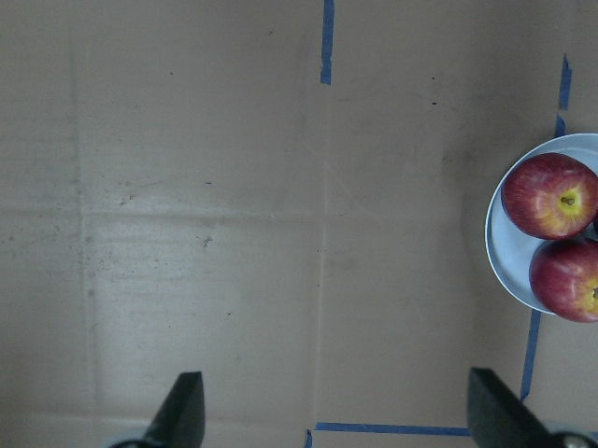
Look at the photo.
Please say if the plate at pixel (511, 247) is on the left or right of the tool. Right.
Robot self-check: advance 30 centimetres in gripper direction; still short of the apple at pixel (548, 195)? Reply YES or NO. NO.
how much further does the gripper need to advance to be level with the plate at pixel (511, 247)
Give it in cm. 28.9 centimetres.
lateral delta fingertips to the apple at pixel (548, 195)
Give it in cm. Right: 20.2 centimetres.
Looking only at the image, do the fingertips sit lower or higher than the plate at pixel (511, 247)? Lower.
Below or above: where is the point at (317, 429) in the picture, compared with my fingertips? Below.
